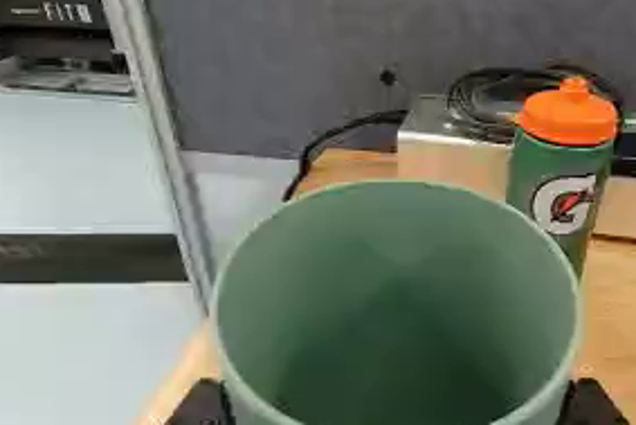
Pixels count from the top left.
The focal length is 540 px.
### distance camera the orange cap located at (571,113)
14.8 inches

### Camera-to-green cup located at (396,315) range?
6.4 inches

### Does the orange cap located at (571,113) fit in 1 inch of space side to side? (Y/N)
N

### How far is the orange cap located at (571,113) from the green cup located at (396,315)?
10.7 inches

